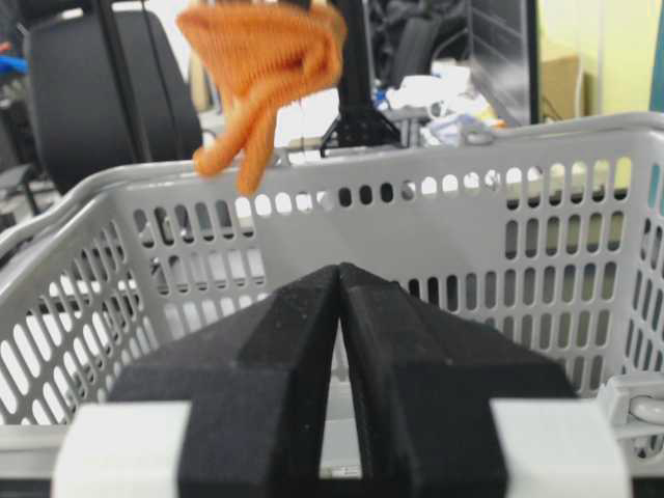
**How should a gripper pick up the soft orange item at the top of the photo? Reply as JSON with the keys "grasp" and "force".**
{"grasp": "pinch a fold or a hanging end", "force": "gentle"}

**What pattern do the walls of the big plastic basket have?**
Rows of rounded slots

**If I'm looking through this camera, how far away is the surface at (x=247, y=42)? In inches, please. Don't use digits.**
fifteen inches

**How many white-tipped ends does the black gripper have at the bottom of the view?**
Two white ends

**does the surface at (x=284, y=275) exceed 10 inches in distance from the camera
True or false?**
true

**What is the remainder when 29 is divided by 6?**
The remainder is 5.

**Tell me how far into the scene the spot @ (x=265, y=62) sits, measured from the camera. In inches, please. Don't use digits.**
fifteen inches

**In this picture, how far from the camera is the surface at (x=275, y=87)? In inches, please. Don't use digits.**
fifteen inches

